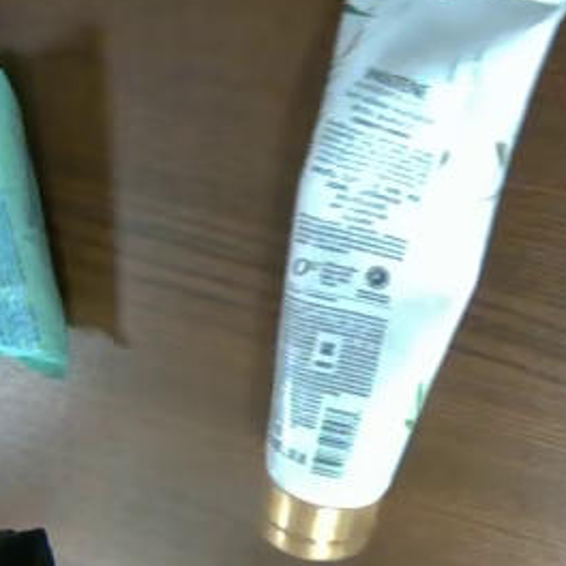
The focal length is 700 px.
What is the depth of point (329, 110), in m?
0.220
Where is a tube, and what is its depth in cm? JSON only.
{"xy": [453, 16], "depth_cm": 20.6}
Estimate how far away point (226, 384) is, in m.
0.305
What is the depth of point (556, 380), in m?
0.259
